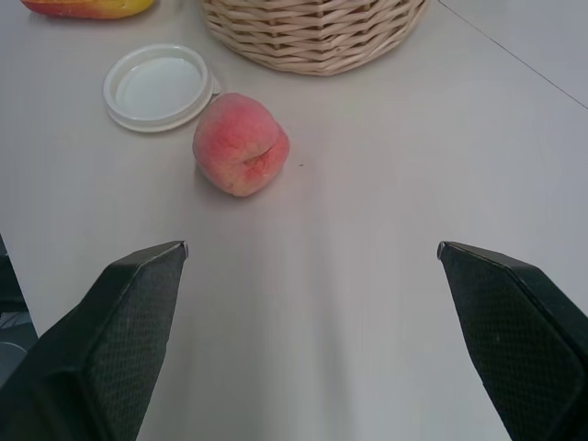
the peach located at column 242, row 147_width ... 5.7 cm
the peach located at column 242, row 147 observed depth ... 20.8 cm
